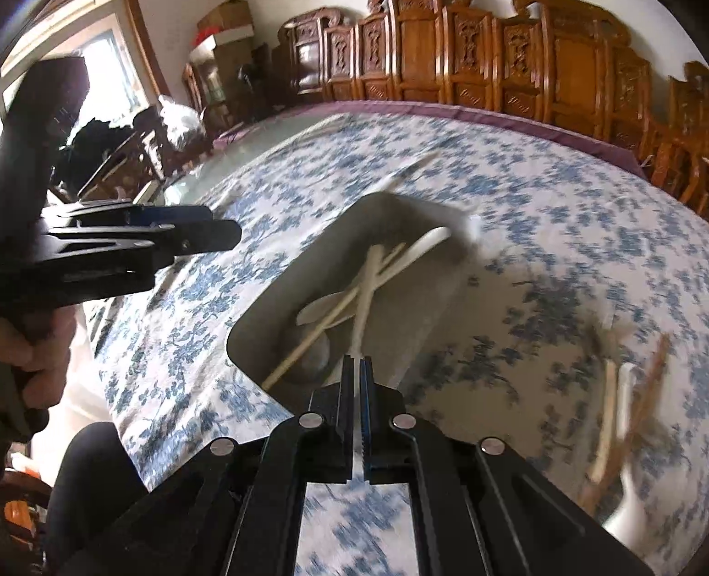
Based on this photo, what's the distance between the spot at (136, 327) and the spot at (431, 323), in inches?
14.4 in
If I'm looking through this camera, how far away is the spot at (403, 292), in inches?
9.9 in
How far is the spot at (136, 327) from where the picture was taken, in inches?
11.6 in
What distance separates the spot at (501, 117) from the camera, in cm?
83.2 cm
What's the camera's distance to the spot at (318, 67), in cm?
128.0 cm
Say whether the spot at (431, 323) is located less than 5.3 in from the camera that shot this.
nope
